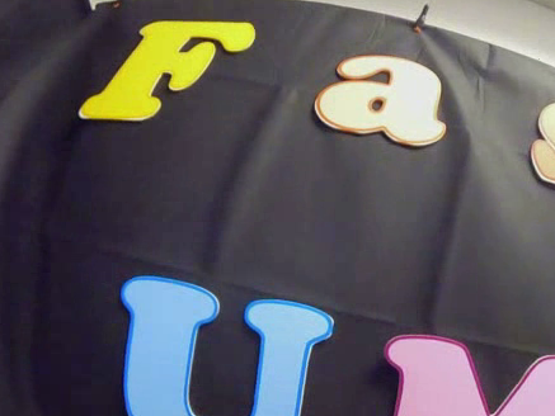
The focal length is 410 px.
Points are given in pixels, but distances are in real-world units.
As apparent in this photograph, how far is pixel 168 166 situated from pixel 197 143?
0.07 metres

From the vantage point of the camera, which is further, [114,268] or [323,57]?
[323,57]

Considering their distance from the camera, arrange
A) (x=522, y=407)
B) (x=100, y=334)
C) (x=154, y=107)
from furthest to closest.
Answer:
(x=154, y=107)
(x=100, y=334)
(x=522, y=407)

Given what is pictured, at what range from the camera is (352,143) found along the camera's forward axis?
2.209 ft

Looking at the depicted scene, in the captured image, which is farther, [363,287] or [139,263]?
[139,263]

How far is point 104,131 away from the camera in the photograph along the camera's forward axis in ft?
2.49

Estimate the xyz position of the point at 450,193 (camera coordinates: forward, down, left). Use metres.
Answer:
(0.615, -0.034, -0.273)

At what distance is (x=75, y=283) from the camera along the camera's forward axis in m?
0.65

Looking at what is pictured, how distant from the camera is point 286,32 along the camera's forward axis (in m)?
0.81

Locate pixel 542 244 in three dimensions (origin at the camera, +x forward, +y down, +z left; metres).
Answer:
(0.558, 0.051, -0.427)

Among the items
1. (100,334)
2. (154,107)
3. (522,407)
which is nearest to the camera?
(522,407)

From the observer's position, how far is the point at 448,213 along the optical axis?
0.60 m

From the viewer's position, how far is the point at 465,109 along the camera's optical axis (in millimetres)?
684

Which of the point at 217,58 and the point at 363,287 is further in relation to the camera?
the point at 217,58

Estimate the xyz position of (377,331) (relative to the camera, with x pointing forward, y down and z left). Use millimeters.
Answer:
(538, 199, -139)

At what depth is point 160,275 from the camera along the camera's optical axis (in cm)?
61.9

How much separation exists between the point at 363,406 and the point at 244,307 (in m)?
0.24

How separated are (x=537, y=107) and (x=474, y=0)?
513 millimetres

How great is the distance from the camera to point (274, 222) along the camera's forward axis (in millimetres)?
627

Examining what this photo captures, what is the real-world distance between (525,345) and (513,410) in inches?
4.62

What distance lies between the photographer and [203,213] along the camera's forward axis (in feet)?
2.12

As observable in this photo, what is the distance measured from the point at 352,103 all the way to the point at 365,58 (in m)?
0.14

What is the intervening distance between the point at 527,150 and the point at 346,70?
1.263 ft
